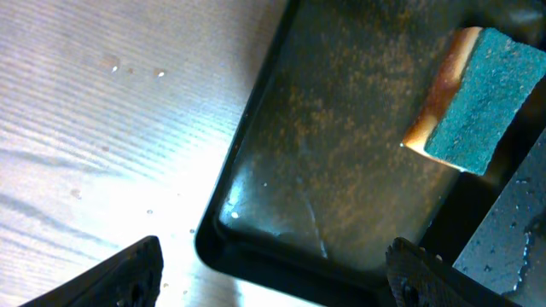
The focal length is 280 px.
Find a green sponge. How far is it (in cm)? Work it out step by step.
Position in the image: (505, 72)
Opposite edges: (457, 164), (518, 42)
Apparent span = √((518 - 457)² + (164 - 42)²) = 136 px
Real span ≈ 8.6 cm
Distance = focal length · real span / apparent span = 280 · 8.6 / 136 = 17.7 cm
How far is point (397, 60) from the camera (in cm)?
20.1
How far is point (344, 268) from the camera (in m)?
0.245
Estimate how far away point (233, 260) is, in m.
0.214
